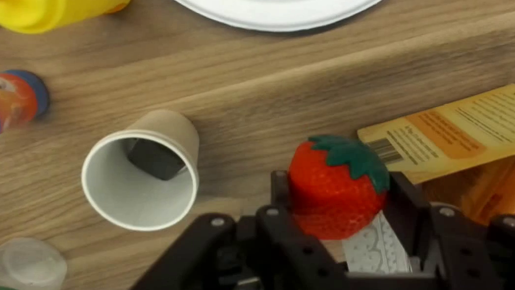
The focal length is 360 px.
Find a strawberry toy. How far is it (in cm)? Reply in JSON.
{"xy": [337, 171], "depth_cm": 14.6}
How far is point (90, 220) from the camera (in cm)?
28.0
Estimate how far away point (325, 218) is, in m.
0.151
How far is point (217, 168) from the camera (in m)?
0.266
